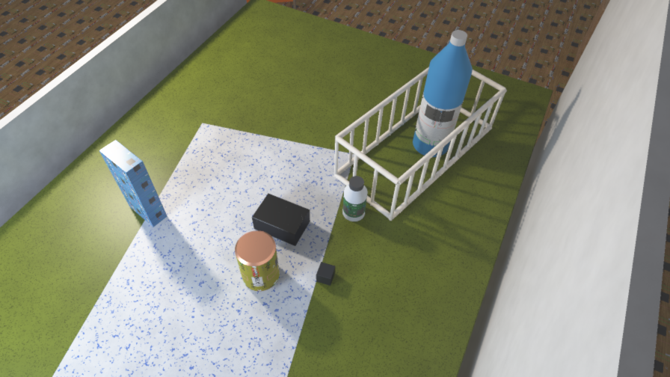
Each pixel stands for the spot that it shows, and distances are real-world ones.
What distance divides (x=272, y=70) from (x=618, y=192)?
104.8cm

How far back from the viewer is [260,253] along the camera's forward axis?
87.1 centimetres

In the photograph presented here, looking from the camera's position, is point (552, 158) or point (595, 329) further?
point (552, 158)

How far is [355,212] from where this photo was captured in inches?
40.15

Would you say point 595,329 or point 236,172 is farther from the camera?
point 236,172

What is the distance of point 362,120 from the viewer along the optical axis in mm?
1047

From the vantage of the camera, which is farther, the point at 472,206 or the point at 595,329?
the point at 472,206

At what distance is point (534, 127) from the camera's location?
1.234 meters

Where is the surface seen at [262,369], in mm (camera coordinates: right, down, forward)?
(-128, 319, 855)

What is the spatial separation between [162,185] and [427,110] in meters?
0.614

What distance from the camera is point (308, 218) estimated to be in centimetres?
102.3

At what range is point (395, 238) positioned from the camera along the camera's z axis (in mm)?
1024

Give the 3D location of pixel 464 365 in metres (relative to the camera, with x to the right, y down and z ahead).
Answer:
(0.275, 0.374, 1.029)

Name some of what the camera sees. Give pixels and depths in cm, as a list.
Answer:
- bottle (354, 199): 98.7 cm
- can (257, 260): 86.1 cm
- box (134, 182): 91.2 cm

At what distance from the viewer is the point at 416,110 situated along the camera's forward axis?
124.2 centimetres

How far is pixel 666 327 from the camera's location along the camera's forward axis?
1856 millimetres

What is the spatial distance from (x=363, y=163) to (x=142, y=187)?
0.489 metres

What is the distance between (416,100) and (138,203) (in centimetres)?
68.5
